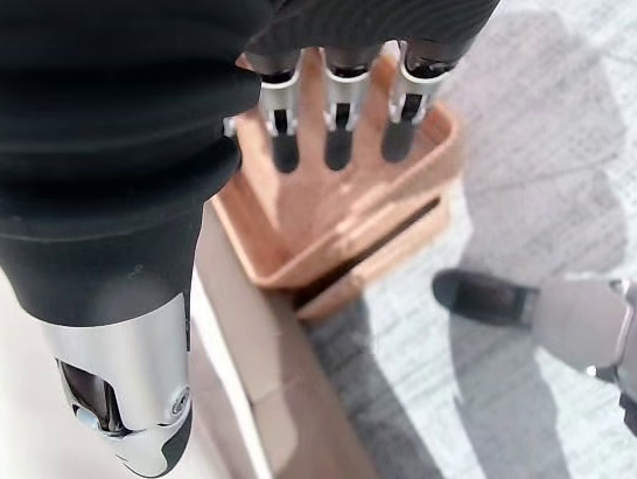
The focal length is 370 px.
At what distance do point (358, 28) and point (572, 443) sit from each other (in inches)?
25.39

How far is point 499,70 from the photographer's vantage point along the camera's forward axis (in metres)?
0.694

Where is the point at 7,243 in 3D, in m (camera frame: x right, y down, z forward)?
(-0.043, 0.001, 0.048)

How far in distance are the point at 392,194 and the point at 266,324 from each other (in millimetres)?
214

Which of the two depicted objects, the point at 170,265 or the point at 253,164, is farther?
the point at 253,164

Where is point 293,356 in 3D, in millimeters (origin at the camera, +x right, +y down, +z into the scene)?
(-29, 141, 436)

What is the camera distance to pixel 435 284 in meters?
0.621

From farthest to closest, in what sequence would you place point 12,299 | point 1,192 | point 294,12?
point 12,299 > point 294,12 > point 1,192

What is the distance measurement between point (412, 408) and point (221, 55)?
0.623 m

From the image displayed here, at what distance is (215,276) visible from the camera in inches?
18.06

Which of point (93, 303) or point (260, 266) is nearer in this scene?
point (93, 303)

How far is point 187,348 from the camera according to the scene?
75 millimetres

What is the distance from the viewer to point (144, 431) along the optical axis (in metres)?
0.067

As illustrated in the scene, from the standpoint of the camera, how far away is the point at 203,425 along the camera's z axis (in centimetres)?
34.4

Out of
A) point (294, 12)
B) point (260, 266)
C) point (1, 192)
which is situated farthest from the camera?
point (260, 266)

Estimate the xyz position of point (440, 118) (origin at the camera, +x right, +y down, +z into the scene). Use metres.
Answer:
(0.143, -0.141, 0.459)

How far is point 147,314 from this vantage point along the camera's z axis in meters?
0.059

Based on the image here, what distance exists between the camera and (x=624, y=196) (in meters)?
0.591

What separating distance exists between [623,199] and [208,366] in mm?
636

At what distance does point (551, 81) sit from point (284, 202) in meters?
0.487

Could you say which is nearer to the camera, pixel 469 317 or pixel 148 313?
pixel 148 313

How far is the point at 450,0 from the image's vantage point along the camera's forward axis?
0.094m

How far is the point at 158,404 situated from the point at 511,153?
2.302ft
